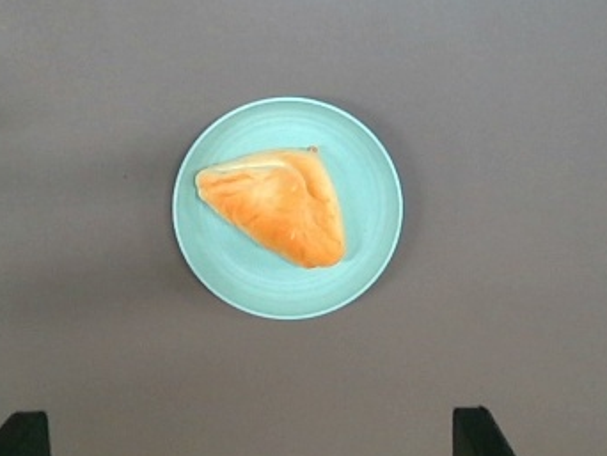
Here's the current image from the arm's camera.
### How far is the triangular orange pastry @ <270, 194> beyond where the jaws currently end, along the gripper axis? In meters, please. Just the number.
0.416

